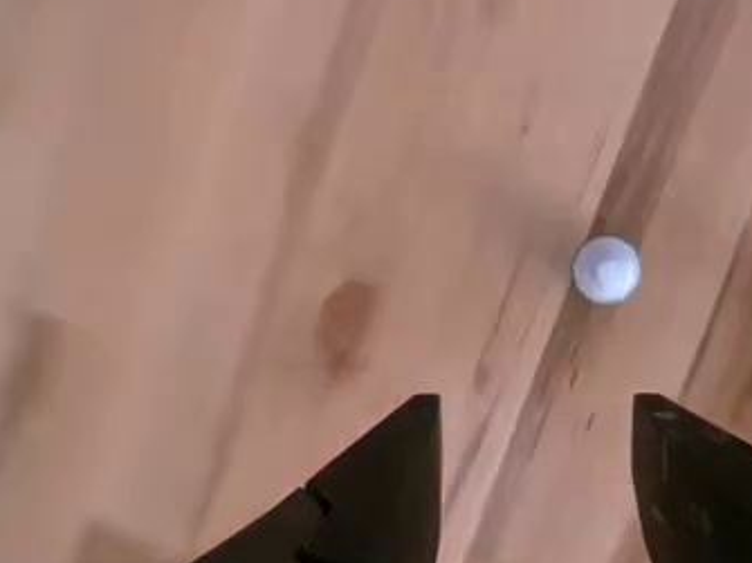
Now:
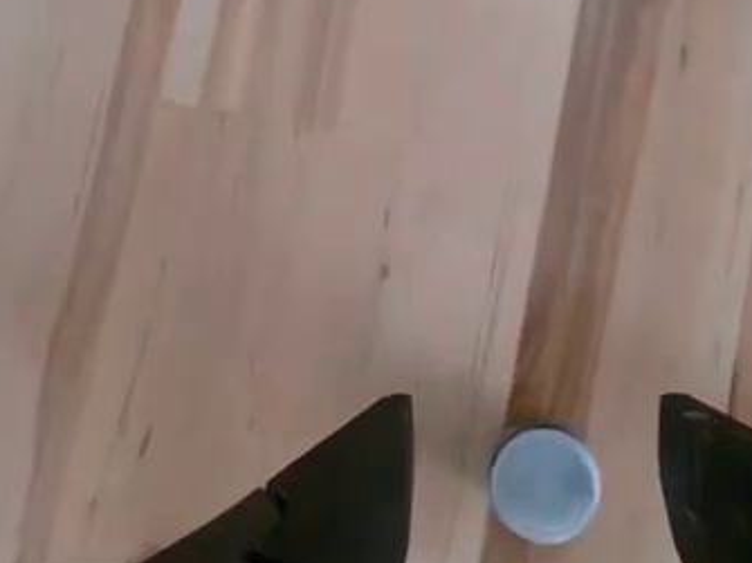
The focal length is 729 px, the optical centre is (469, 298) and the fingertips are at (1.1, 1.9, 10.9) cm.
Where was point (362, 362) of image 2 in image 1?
[497, 191]
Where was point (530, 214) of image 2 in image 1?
[628, 103]
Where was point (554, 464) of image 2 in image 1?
[613, 260]
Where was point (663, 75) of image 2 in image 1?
[741, 19]
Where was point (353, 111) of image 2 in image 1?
[522, 9]
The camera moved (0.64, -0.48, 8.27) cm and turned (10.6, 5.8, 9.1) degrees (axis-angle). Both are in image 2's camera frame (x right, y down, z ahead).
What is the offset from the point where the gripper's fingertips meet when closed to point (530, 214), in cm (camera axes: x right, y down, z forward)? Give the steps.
Match in image 1: (628, 103)
Lens distortion: small, but the point shifts too little to triangulate reliably
Depth by eye ≈ 15.2 cm
Right of the camera = (x - centre x) · depth / focal length = (530 - 469) · 15.2 / 729 = 1.3 cm
Down from the camera = (y - centre y) · depth / focal length = (214 - 298) · 15.2 / 729 = -1.8 cm
Offset = (right, down, depth) - fingertips = (1.3, -1.8, 15.2) - (1.1, 1.9, 10.9) = (0.2, -3.7, 4.3) cm
Is that point where the fingertips would close? no
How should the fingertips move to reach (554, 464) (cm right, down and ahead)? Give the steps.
Match in image 1: (613, 260)
Lens distortion: small
With the camera's turn undone = (613, 260) rotated by (-10.6, -5.8, -9.1) degrees = (541, 378)
Parallax in y = 378 - 464 = -86 px
Pixels from centre = 378 - 298 = 80 px
Depth = (focal length · move down - pixels from centre · move ahead) / parallax = (729 · (-0.48) - 80 · 8.27) / (-86) = (-349.92 - 661.6) / (-86) = -1011.52 / (-86) = 11.8 cm
Right of the camera = (x - centre x) · depth / focal length = (554 - 469) · 11.8 / 729 = 1.4 cm
Down from the camera = (y - centre y) · depth / focal length = (464 - 298) · 11.8 / 729 = 2.7 cm
Offset = (right, down, depth) - fingertips = (1.4, 2.7, 11.8) - (1.1, 1.9, 10.9) = (0.3, 0.8, 0.9) cm
Is that point where the fingertips would close? maybe
